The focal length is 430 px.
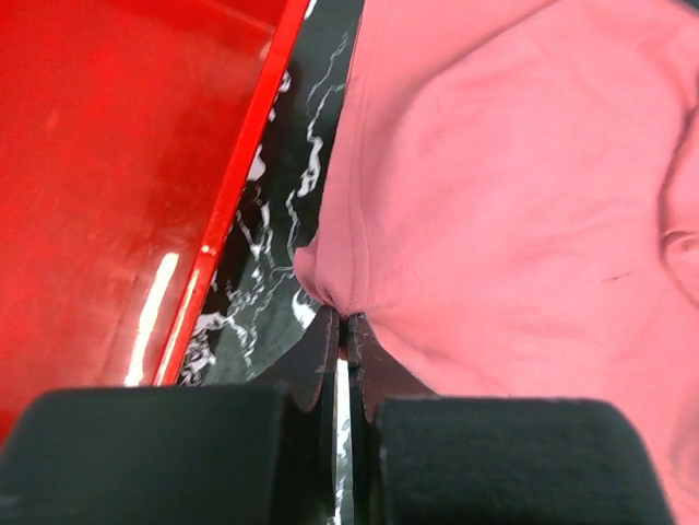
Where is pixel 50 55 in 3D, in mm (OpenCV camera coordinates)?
(-240, -169, 337)

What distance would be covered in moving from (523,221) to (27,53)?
1.438 ft

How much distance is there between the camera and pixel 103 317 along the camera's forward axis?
339 millimetres

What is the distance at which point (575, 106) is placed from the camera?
40.5cm

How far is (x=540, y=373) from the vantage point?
405 millimetres

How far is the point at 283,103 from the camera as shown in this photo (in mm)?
371

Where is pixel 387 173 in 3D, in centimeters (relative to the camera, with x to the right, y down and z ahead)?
(2.9, -7.4, 34.0)

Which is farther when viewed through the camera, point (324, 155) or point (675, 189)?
point (675, 189)

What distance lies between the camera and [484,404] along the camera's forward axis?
1.31 inches

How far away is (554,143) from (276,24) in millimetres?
273

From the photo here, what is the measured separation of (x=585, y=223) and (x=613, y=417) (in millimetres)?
435

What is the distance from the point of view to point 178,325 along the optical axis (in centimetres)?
28.5

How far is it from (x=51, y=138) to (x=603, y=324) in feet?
1.711

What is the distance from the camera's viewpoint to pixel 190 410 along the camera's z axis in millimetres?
33

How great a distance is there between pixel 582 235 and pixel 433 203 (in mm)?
166

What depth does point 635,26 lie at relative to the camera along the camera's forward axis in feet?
1.351

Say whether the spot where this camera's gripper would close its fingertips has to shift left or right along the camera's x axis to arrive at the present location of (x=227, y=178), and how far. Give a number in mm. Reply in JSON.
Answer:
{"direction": "left", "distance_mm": 81}

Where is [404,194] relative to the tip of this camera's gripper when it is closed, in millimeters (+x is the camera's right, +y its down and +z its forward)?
(46, -78, 199)

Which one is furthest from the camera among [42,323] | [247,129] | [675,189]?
[675,189]

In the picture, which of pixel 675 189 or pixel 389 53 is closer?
pixel 389 53

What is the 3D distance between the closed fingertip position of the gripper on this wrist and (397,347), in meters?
0.225

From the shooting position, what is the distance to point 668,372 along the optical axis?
43.3 cm

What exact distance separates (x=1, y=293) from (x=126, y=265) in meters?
0.094

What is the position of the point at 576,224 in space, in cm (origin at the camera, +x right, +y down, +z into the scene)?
(21.7, -4.0, 40.9)

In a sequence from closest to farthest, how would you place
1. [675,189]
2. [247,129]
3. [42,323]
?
1. [247,129]
2. [42,323]
3. [675,189]

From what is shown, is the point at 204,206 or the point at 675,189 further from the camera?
the point at 675,189

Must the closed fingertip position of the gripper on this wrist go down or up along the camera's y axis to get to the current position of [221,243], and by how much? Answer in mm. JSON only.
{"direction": "up", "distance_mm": 35}
